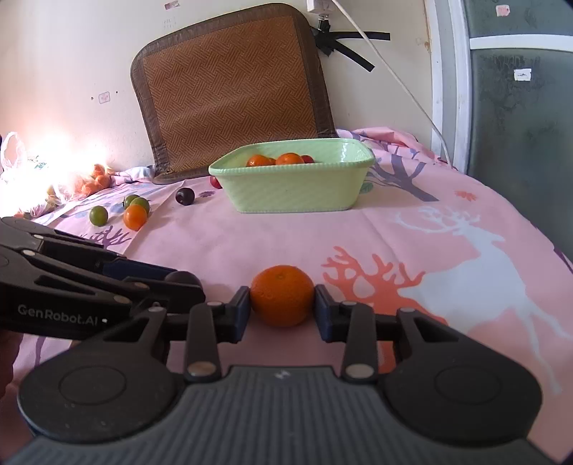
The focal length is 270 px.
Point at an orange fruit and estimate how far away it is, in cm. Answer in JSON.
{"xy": [281, 291], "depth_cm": 12.3}
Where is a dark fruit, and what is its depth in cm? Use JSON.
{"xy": [186, 196], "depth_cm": 32.0}
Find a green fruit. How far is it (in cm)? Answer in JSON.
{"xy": [98, 214], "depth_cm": 29.3}
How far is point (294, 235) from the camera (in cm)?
23.1
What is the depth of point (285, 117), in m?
0.48
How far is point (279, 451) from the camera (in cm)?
3.4
